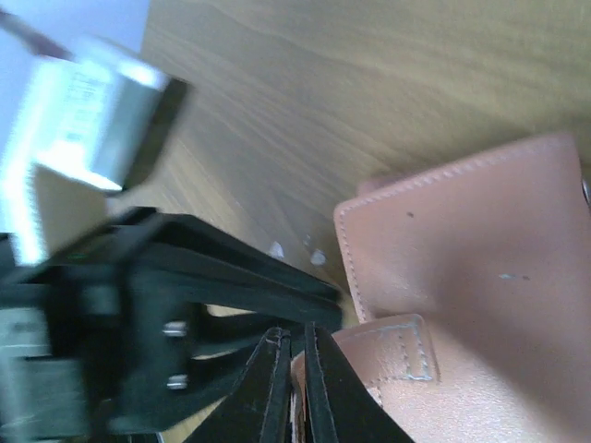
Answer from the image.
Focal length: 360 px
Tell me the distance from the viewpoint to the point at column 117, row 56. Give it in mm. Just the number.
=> 103
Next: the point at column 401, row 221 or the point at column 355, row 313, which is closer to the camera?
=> point at column 401, row 221
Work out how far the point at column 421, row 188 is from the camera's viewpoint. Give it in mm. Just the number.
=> 110
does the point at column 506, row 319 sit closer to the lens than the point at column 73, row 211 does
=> Yep.
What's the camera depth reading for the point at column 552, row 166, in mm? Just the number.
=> 92
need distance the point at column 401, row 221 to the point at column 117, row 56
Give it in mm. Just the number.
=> 98
